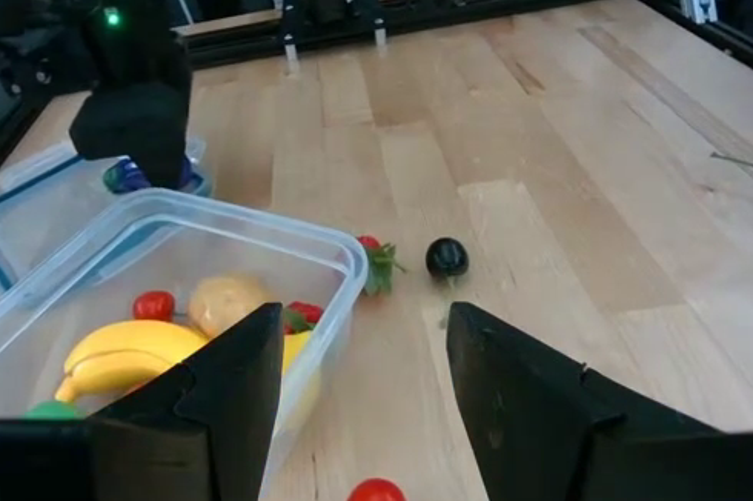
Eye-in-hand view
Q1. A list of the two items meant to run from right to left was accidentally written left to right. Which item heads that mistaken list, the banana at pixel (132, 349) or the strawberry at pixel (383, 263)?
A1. the banana

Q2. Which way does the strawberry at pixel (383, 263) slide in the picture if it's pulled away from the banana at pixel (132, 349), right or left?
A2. right

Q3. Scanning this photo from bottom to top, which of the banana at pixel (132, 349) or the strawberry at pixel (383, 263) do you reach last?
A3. the strawberry

